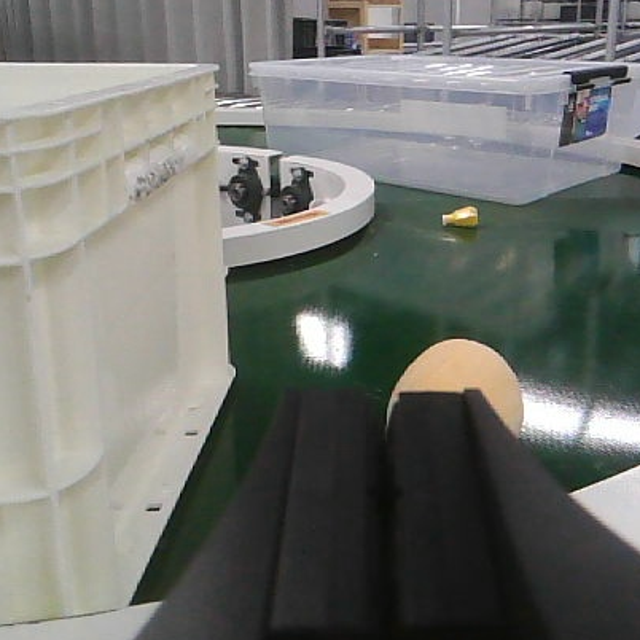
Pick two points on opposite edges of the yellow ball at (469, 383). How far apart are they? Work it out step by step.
Actual size ≈ 6.9 cm
Edge pixels: (403, 373), (521, 392)
Size in pixels = √((521 − 403)² + (392 − 373)²) = 120 px
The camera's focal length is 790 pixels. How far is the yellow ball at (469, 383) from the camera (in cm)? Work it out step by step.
Depth = focal length × actual size ÷ size in pixels = 790 × 6.9 ÷ 120 = 45.4 cm
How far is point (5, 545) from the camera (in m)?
0.309
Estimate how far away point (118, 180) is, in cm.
34.9
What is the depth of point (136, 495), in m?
0.405
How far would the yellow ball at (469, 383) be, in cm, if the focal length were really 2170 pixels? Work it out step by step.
Depth = focal length × actual size ÷ size in pixels = 2170 × 6.9 ÷ 120 = 124.8 cm
